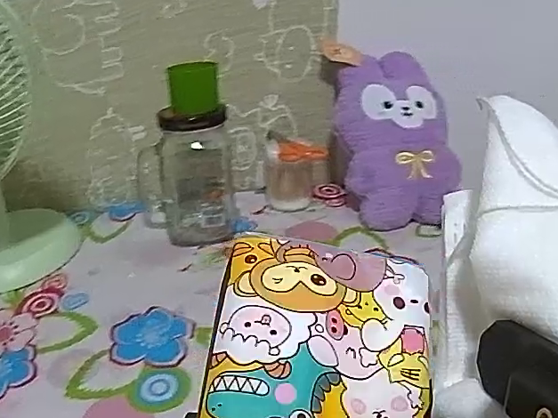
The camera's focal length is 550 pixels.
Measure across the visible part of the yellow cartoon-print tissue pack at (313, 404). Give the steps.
Physical size ~ 4.7 cm
Endpoints: (201, 395), (428, 415)
Size in pixels = sqrt((428 - 201)**2 + (415 - 395)**2) = 228 px
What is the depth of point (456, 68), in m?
0.678
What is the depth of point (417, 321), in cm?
12.9
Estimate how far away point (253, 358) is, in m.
0.111
